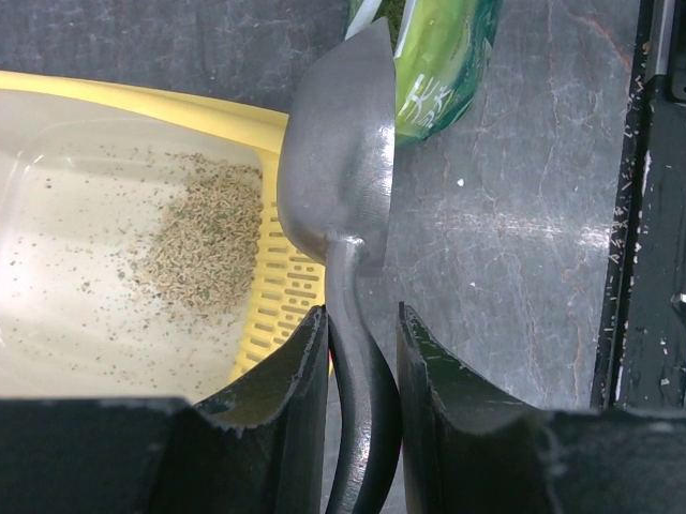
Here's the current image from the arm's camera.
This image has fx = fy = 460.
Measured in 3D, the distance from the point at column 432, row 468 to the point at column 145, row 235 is 444 millimetres.
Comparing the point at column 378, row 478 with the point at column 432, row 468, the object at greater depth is the point at column 378, row 478.
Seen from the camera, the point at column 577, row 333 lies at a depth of 423 millimetres.
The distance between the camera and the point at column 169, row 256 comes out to 449 millimetres.
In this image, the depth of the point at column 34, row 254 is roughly 466 millimetres.
